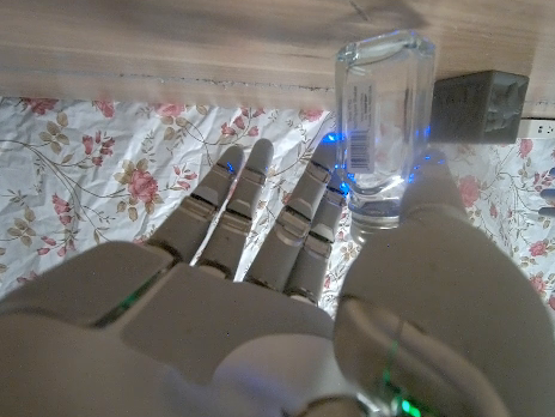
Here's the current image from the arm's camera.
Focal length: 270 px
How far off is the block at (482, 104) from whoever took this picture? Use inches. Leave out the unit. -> 8.5
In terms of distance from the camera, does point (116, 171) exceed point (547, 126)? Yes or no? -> no
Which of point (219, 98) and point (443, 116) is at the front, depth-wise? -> point (443, 116)
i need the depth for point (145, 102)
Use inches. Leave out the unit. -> 20.2
